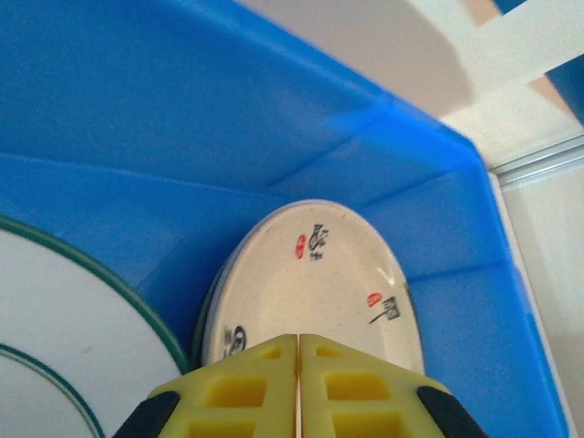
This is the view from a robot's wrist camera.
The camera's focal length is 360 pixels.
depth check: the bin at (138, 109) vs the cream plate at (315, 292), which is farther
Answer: The cream plate, by depth.
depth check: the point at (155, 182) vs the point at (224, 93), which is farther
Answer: The point at (155, 182), by depth.
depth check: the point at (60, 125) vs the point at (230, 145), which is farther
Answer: The point at (230, 145), by depth.
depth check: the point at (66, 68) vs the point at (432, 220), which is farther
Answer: The point at (432, 220), by depth.
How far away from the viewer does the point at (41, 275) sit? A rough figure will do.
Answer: It's about 10 cm away.
